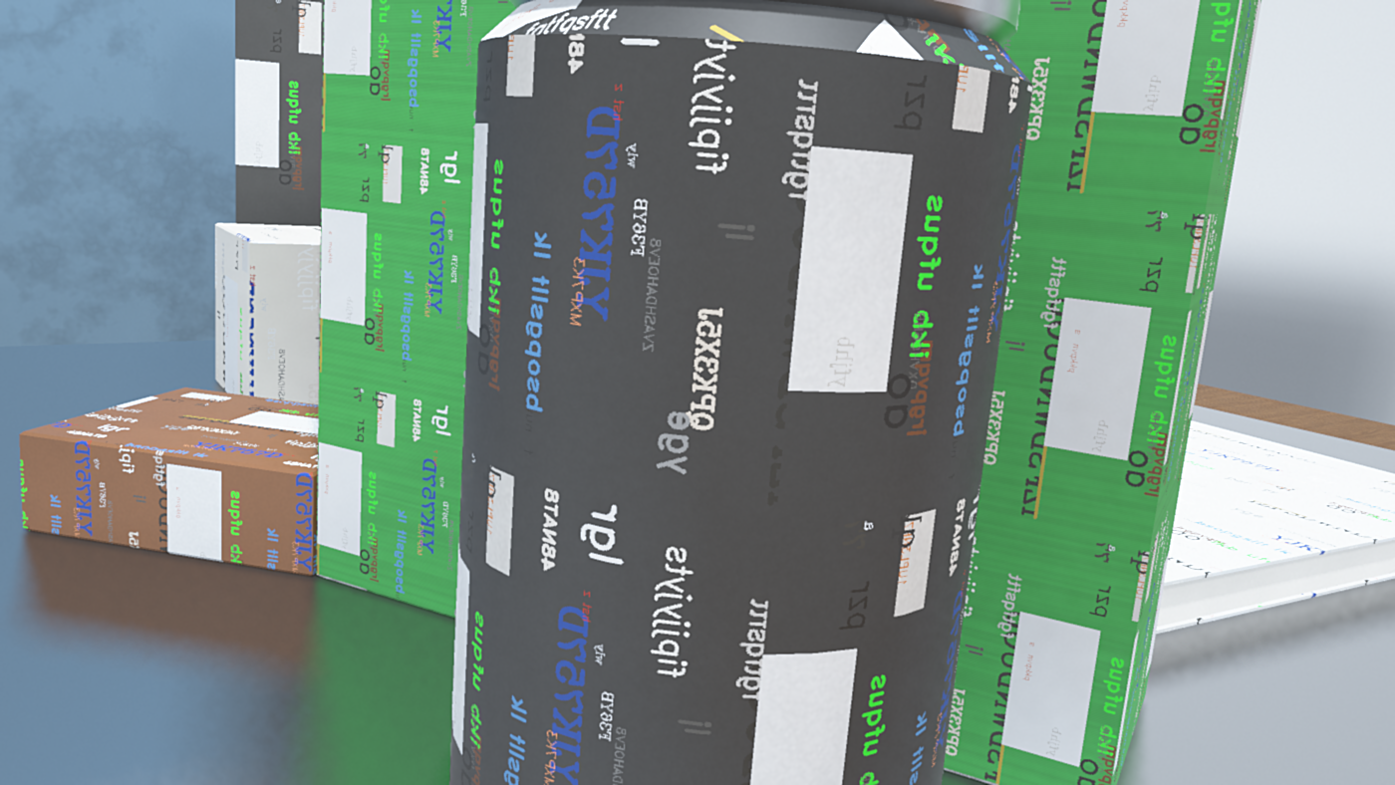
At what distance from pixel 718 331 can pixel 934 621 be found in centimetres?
5.1

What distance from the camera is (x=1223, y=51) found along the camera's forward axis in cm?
18.4

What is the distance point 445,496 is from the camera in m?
0.27

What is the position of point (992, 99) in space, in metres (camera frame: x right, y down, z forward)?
(0.035, -0.035, 0.137)

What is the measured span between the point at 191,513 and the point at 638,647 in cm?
20.3

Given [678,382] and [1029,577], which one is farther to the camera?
[1029,577]

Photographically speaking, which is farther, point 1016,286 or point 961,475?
point 1016,286

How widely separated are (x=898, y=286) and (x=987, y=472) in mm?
87

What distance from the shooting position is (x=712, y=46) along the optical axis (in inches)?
4.91

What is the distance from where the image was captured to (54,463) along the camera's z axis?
1.003 feet

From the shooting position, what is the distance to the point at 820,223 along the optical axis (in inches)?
5.07

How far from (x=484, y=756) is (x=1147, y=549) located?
0.12m

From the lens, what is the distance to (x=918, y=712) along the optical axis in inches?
6.02

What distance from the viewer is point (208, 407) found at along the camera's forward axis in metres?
0.35

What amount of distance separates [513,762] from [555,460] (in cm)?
4.2

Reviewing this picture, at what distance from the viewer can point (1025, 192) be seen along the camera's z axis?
201 millimetres

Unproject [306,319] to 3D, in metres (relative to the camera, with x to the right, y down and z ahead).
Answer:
(-0.153, -0.029, 0.449)

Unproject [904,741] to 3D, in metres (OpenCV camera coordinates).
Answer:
(0.027, 0.046, 0.152)

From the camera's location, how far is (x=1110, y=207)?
7.68 inches

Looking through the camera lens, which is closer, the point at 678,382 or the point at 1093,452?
the point at 678,382

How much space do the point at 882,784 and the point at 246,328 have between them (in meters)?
0.36
